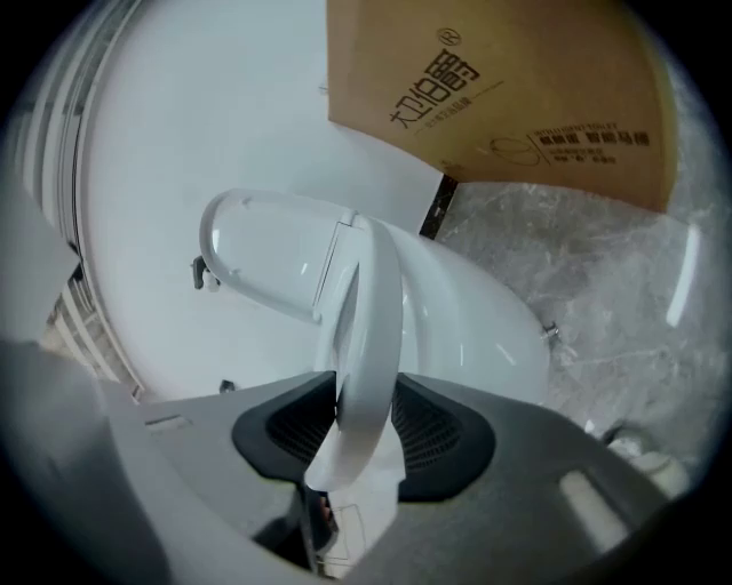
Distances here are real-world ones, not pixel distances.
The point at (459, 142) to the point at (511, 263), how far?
42.2 cm.
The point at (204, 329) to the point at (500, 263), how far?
154.4 cm.
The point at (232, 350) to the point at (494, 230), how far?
153.8 cm.
